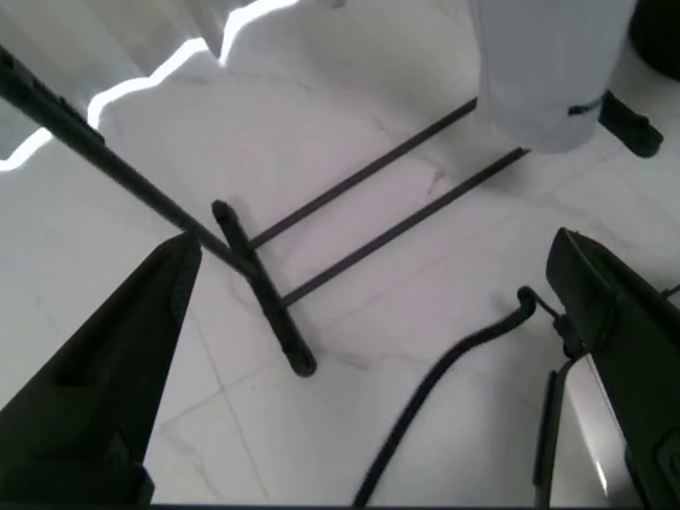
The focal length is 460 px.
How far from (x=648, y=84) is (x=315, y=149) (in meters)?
0.657

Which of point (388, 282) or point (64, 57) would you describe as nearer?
point (388, 282)

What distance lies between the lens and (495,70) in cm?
53.4

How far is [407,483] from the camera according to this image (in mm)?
713

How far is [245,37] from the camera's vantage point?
1.154 metres

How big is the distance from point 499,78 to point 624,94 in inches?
19.85

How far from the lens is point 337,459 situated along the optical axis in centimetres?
75.0

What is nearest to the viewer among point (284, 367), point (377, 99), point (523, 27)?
point (523, 27)

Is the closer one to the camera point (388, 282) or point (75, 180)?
point (388, 282)

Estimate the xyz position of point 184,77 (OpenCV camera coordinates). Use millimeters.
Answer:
(-389, -446, 1149)

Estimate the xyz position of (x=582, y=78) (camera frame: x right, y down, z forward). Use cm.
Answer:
(25.8, -18.8, 48.9)

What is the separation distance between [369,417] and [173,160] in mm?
713

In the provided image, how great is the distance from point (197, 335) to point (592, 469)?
2.229ft

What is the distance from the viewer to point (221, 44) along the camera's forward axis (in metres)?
1.144

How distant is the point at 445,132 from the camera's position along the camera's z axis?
3.041ft

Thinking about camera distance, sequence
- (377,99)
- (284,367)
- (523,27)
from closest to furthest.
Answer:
(523,27) < (284,367) < (377,99)

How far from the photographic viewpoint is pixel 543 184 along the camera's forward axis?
0.846 m

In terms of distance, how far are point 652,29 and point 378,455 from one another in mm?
889

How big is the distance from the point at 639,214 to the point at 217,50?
3.256 ft

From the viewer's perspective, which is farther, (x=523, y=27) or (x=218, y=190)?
(x=218, y=190)

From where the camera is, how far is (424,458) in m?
0.722

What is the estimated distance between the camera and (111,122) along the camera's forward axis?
1144 mm

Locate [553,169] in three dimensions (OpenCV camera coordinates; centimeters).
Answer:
(39.5, -15.9, 85.3)
